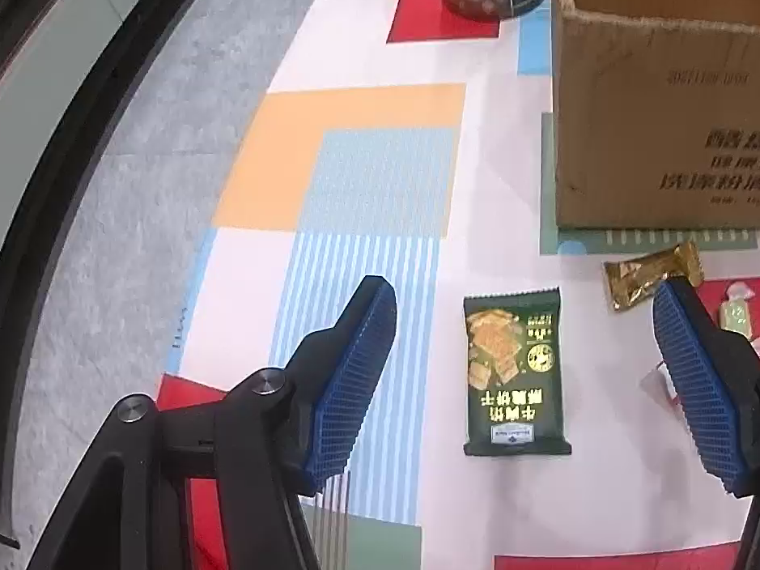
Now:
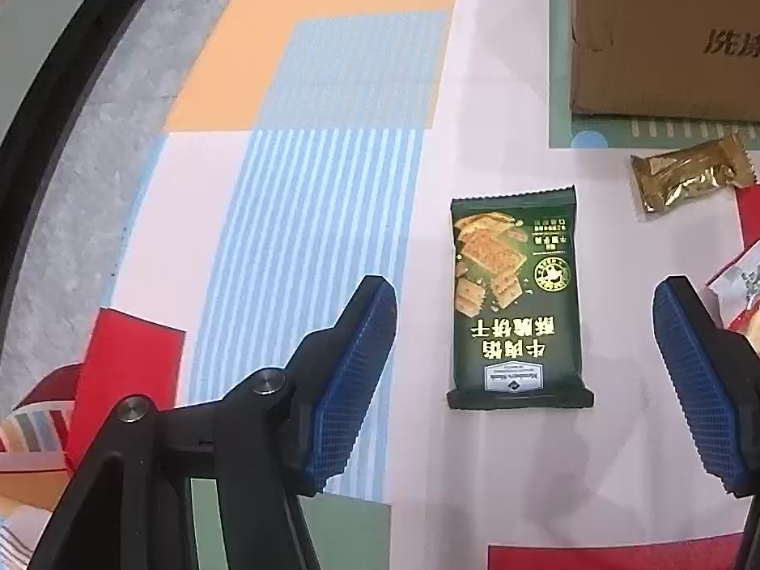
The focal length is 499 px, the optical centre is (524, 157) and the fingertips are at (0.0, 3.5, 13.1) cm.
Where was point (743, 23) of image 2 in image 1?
[690, 168]
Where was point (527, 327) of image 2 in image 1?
[522, 397]
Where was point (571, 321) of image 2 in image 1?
[555, 393]
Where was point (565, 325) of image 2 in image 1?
[550, 396]
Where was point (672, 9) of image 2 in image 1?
[631, 163]
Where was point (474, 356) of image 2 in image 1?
[483, 418]
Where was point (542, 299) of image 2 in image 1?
[533, 377]
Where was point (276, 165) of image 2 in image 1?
[319, 265]
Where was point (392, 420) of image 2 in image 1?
[422, 464]
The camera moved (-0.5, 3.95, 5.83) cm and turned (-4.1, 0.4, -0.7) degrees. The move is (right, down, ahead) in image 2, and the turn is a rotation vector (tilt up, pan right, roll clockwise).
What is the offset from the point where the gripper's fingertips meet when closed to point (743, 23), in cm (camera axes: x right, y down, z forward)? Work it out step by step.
Match in image 1: (690, 168)
Lens distortion: too large to triangulate
Depth by eye ≈ 16.7 cm
Right of the camera ≈ 8.1 cm
Down from the camera ≈ -4.9 cm
From the fingertips = (right, down, depth) - fingertips = (8.1, -4.9, 16.7) - (0.0, 3.5, 13.1) = (8.1, -8.4, 3.6) cm
Between the fingers? no
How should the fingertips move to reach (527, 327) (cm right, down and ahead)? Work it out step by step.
Match in image 1: (522, 397)
Lens distortion: too large to triangulate
Depth by eye ≈ 17.1 cm
Right of the camera ≈ 0.1 cm
Down from the camera ≈ 6.1 cm
From the fingertips = (right, down, depth) - fingertips = (0.1, 6.1, 17.1) - (0.0, 3.5, 13.1) = (0.1, 2.6, 4.0) cm
Between the fingers? no
